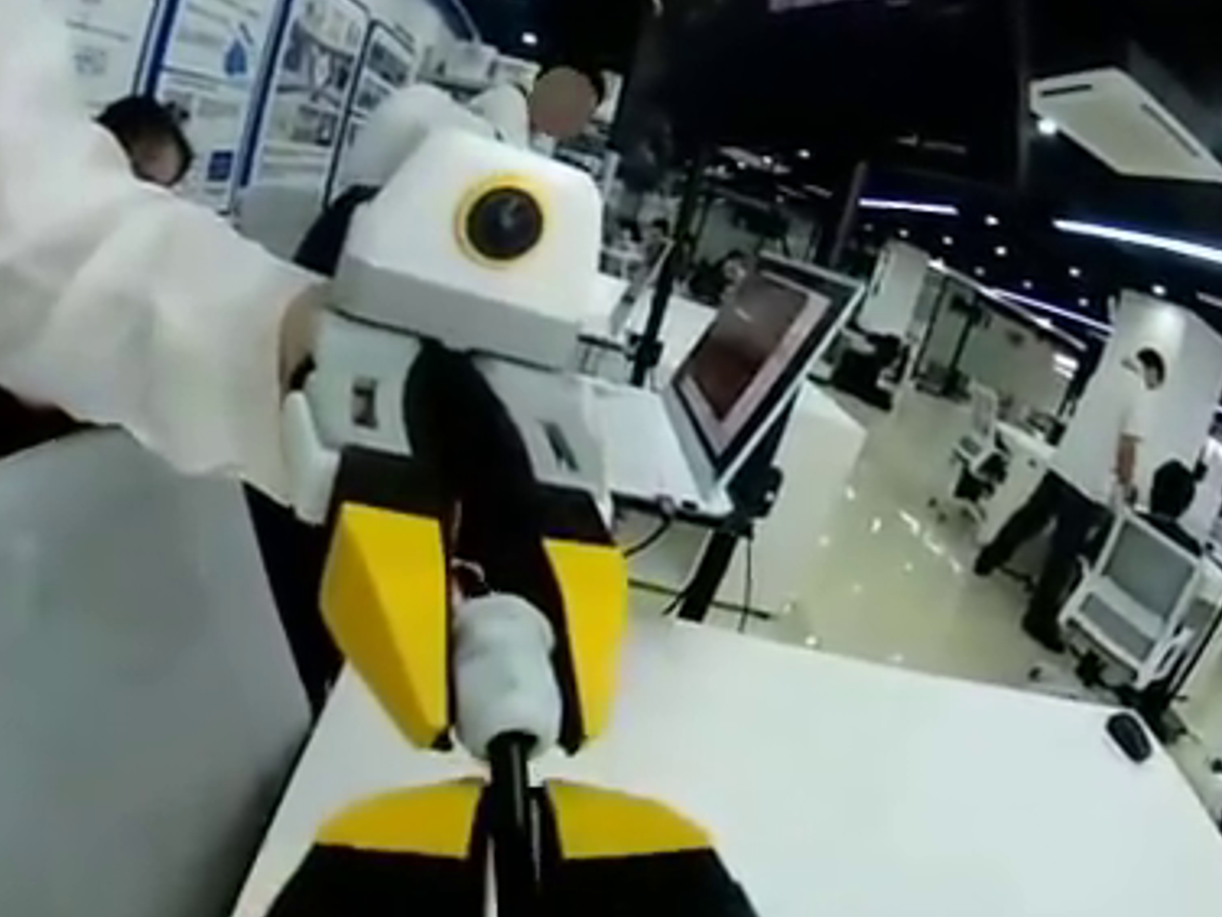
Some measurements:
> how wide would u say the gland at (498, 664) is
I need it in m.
0.019 m
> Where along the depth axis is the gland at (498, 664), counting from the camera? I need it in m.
0.120 m
